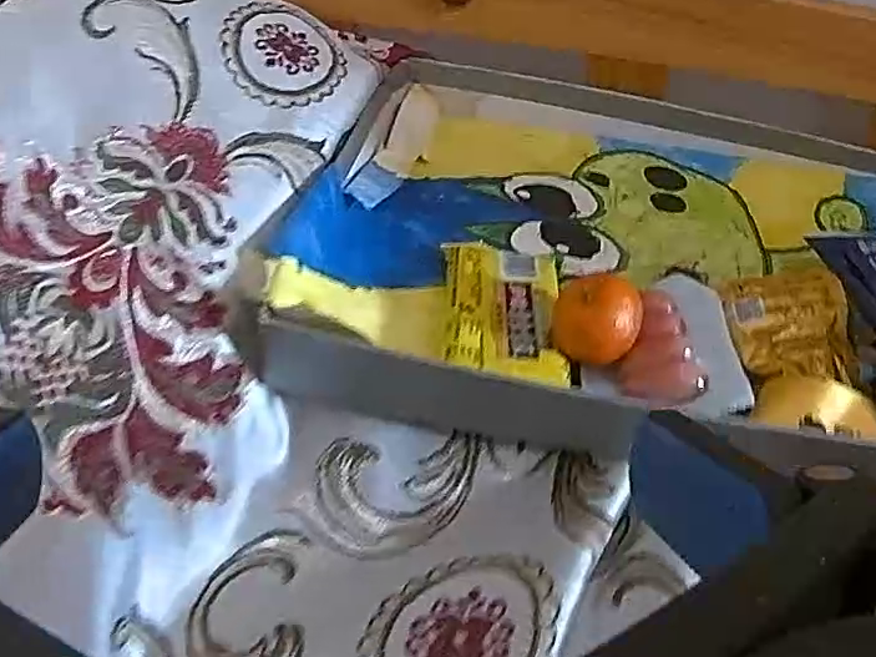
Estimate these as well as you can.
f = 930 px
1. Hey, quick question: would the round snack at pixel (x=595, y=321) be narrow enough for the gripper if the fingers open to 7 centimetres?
yes
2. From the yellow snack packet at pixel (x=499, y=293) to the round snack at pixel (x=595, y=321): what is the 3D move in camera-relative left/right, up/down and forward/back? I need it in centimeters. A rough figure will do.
3 to the right, 1 down, 4 back
